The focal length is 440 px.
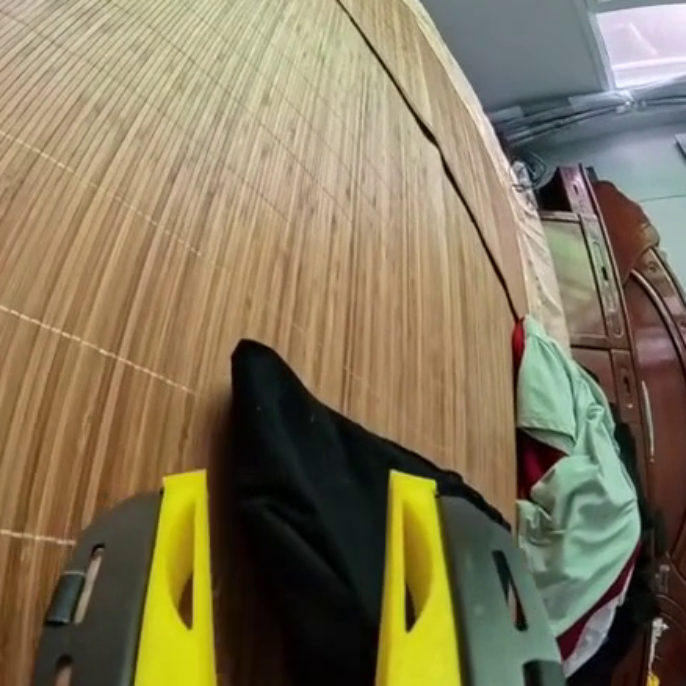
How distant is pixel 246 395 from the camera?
0.578 feet

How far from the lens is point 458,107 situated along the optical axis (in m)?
1.02

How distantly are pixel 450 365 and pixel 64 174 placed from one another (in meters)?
0.40

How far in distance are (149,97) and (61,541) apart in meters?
0.20

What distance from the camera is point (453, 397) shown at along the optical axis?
0.47 metres

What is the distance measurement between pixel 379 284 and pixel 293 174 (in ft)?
0.37

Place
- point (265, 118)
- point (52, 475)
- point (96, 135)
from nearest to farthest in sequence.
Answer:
point (52, 475)
point (96, 135)
point (265, 118)

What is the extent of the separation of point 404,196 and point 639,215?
1.81m

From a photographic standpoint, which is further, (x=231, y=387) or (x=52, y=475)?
(x=231, y=387)

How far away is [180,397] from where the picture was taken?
16.2 cm

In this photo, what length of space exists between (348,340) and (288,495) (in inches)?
5.52

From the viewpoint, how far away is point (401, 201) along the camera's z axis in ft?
1.49

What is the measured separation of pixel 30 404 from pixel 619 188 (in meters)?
2.33

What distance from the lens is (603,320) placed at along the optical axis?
1.45 metres

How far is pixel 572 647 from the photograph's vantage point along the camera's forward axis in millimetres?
642

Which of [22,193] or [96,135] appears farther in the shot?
[96,135]

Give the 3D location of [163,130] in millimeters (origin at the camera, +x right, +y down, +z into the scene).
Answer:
(-78, -104, 192)

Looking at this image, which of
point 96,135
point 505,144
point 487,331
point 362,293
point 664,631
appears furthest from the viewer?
point 505,144

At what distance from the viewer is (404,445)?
335 millimetres

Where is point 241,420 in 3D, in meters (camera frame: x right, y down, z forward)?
(-0.041, 0.030, 0.175)

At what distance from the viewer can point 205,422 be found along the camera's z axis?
0.17 metres

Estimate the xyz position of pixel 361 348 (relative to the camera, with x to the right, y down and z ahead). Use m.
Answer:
(0.012, 0.003, 0.302)
